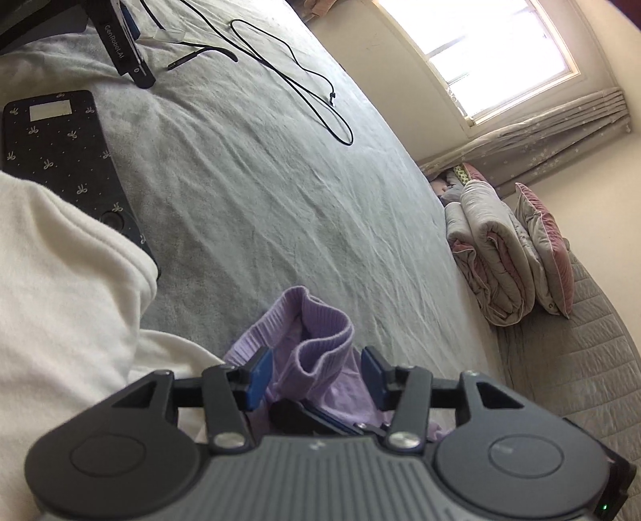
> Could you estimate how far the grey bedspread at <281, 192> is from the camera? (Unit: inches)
12.0 inches
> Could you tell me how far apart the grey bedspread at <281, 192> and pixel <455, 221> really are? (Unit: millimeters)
1073 millimeters
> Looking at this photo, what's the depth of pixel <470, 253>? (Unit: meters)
1.022 meters
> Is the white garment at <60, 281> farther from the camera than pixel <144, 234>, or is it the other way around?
Pixel <144, 234>
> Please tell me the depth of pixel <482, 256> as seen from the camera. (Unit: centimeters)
103.0 centimeters
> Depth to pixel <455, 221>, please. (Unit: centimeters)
115.9 centimeters
